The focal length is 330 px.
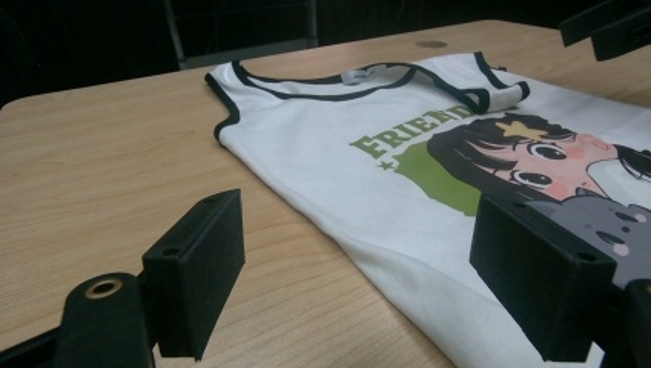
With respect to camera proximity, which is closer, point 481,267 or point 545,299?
point 545,299

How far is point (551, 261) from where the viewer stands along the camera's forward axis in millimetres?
67

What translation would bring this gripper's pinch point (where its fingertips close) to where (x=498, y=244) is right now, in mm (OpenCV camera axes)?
(35, 8, -28)

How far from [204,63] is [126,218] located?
1.75 m

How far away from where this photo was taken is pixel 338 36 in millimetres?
1809

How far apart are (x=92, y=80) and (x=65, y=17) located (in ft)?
0.88

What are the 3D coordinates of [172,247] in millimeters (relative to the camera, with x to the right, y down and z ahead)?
(-32, 13, 69)

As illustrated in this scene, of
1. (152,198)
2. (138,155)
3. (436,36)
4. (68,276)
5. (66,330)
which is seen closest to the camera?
(66,330)

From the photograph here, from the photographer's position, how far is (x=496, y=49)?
1.595 ft

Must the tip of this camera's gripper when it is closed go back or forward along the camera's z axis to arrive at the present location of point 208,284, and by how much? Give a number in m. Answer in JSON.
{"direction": "back", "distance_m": 0.036}

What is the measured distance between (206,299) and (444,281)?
0.359ft

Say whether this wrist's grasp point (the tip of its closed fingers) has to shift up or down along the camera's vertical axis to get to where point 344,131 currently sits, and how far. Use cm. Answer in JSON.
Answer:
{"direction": "up", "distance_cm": 5.2}

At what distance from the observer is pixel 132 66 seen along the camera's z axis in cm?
161.6

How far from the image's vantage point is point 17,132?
0.30 m

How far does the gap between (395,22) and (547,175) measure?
1460 mm

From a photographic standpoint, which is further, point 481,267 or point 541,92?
point 541,92

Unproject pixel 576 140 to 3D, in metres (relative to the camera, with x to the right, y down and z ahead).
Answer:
(0.194, -0.034, 0.256)

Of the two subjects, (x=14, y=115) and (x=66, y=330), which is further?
(x=14, y=115)

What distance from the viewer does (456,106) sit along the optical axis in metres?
0.31

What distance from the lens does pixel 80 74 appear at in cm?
152.1

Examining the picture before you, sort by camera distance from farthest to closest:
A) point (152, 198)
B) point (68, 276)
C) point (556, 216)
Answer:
point (152, 198)
point (556, 216)
point (68, 276)

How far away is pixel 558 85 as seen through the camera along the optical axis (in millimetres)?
364

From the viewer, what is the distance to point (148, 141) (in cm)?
27.9

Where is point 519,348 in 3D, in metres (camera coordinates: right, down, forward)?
(0.076, 0.064, 0.129)

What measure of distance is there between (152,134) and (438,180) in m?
0.24

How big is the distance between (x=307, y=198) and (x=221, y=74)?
0.784ft

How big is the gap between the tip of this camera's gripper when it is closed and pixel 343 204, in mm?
85
